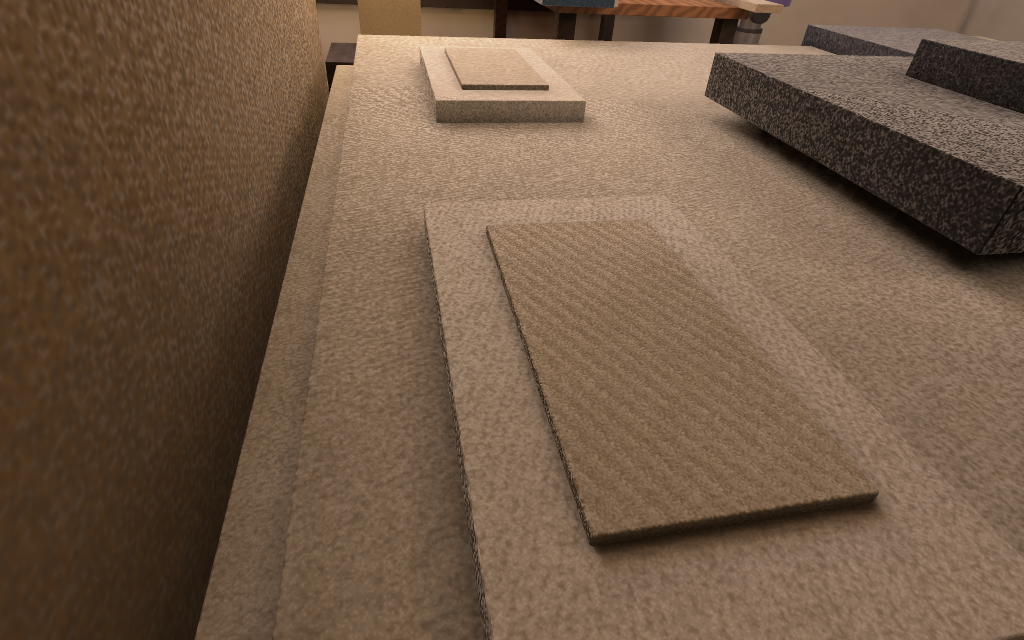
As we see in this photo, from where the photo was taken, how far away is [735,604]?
0.273 m

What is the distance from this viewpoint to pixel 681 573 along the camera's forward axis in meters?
0.285

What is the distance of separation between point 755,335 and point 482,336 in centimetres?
22.9

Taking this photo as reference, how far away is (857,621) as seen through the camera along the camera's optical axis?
270mm

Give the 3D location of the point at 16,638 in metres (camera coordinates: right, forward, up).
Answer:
(-0.247, 0.271, -0.159)

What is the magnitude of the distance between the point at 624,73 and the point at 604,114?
0.389 meters

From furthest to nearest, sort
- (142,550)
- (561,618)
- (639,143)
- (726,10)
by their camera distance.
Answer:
(726,10) → (639,143) → (142,550) → (561,618)

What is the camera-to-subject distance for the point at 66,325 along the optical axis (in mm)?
329

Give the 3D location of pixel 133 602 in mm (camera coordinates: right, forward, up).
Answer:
(-265, 381, -198)

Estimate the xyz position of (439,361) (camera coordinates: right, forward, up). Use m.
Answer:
(-0.062, 0.468, -0.036)

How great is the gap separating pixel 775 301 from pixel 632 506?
1.192 feet

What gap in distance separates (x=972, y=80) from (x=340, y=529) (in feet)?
3.616

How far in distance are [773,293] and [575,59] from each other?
3.767 feet

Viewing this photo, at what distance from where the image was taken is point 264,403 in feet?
1.722

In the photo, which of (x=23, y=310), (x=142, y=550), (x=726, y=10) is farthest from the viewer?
(x=726, y=10)

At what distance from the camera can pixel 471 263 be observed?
52.3 cm

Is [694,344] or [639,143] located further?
[639,143]

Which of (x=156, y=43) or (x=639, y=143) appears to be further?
(x=639, y=143)

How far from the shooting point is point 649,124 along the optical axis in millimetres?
1053

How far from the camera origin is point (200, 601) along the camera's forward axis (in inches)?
19.42

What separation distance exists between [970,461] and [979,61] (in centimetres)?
76.7

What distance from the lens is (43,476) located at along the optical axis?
0.299m

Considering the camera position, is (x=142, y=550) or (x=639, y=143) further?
(x=639, y=143)
